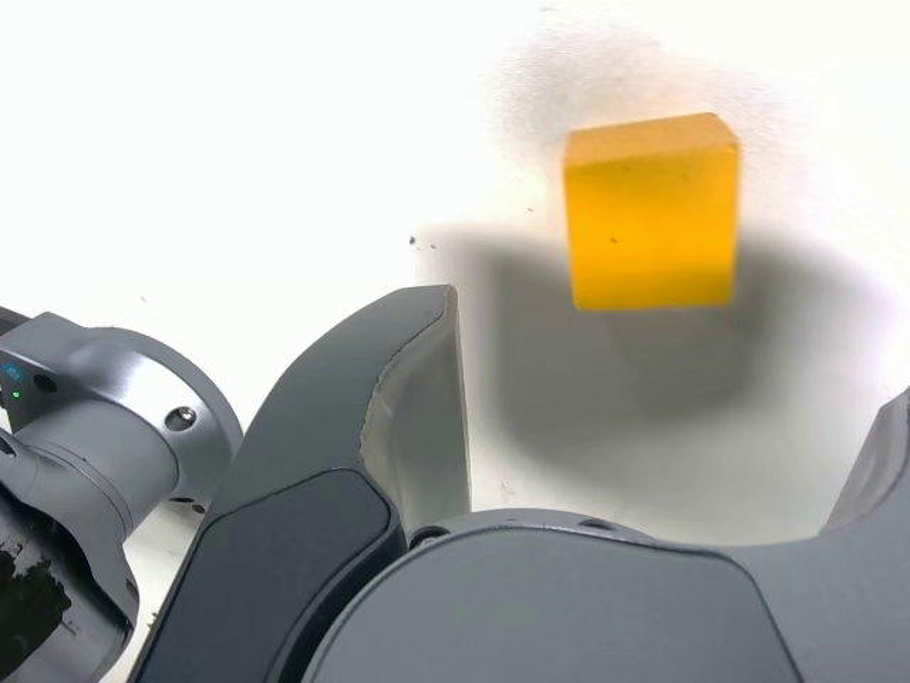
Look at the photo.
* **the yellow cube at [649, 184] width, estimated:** 3.9 cm.
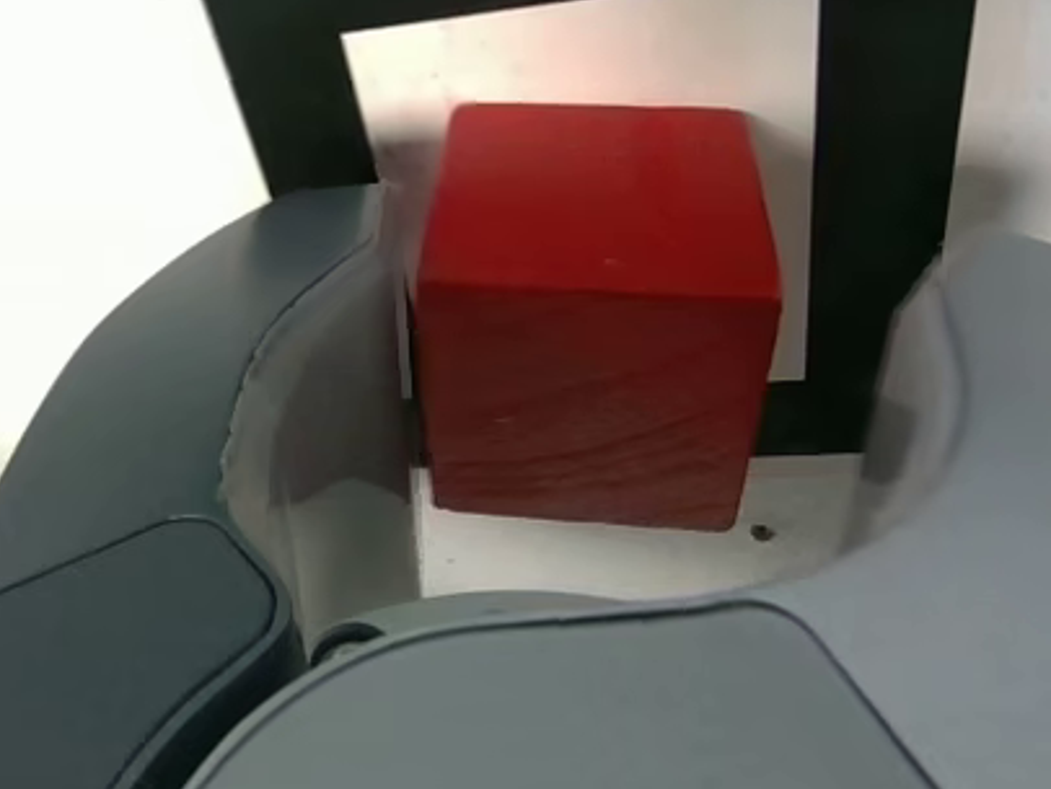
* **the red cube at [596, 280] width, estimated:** 3.9 cm.
